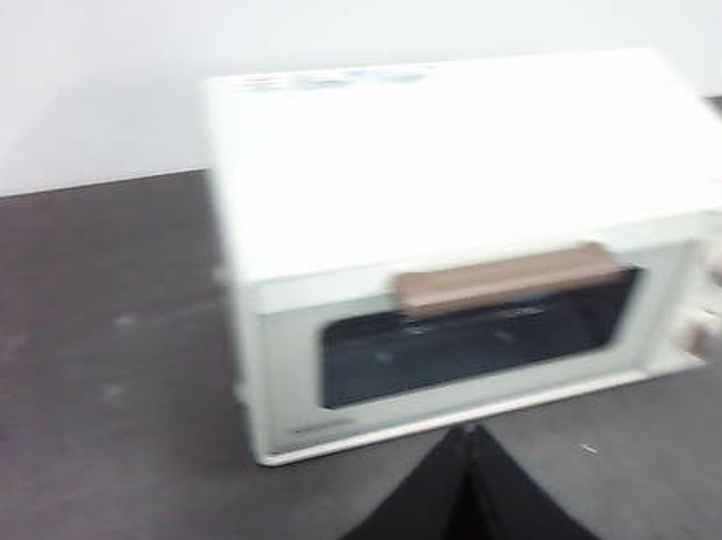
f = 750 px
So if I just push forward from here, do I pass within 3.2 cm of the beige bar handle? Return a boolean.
false
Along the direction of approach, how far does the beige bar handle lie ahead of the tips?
approximately 29.2 cm
